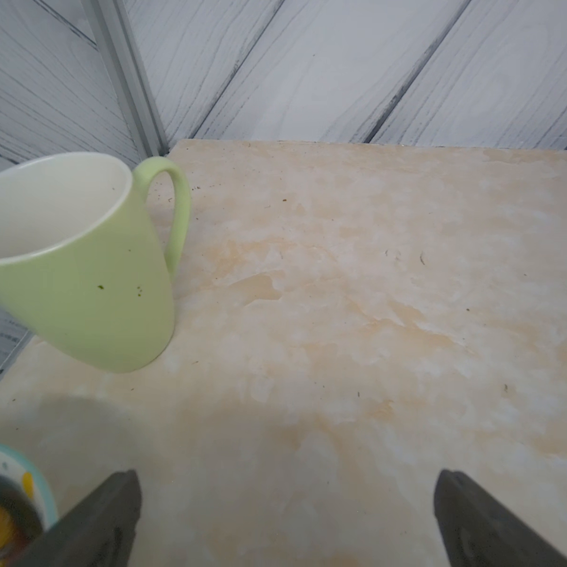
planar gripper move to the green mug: 74 mm to the left / 45 mm up
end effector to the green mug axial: 54 mm
